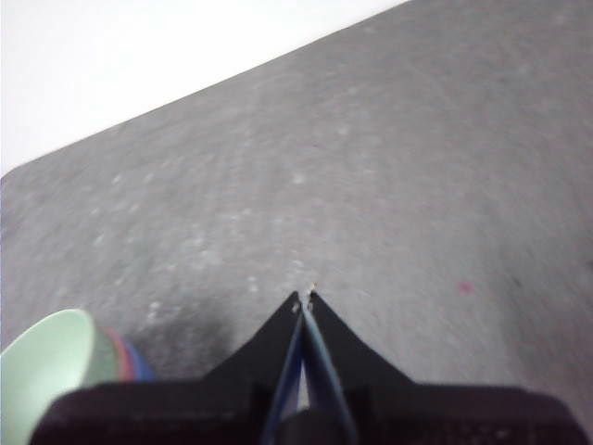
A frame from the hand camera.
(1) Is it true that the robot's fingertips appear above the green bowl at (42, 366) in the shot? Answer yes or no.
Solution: Yes.
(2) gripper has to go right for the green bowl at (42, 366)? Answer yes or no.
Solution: No.
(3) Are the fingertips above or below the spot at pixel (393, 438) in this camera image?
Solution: The fingertips appear above the spot at pixel (393, 438) in the camera image.
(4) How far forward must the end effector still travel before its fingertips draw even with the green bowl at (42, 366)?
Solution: Estimated 0.168m.
